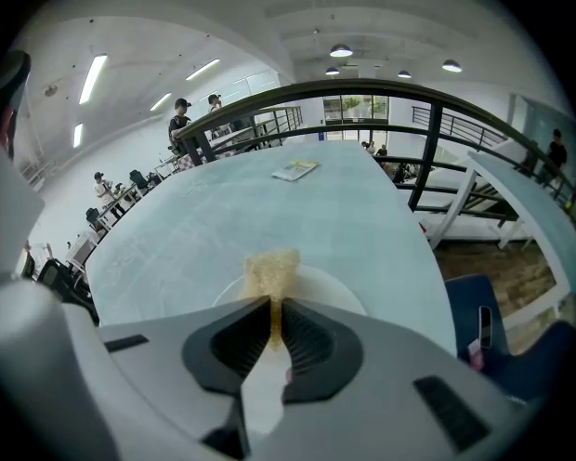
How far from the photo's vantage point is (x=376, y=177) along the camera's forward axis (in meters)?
0.263

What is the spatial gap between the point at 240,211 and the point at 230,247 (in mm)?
87

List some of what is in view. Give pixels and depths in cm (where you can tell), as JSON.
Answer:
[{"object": "yellowish sponge", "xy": [269, 270]}, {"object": "plate", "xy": [328, 288], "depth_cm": 12.5}, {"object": "railing", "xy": [425, 95]}]

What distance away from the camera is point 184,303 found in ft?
0.461

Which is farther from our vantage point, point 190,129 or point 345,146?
point 190,129

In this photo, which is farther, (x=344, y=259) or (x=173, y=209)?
(x=173, y=209)

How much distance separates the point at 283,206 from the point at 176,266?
0.209 meters

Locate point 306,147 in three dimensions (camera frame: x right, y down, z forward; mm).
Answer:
(71, -312, 481)

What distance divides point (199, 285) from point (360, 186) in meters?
0.313

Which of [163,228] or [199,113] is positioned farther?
[199,113]

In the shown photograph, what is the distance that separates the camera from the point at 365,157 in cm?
34.0

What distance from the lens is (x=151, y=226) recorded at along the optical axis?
0.991 feet

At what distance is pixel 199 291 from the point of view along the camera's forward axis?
151 millimetres

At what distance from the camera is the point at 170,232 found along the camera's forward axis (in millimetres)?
257

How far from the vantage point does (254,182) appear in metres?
0.336

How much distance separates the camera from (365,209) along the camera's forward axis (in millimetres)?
202

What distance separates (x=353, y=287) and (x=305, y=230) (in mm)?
97

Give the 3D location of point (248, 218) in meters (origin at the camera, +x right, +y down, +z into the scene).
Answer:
(-0.068, -0.020, 0.235)
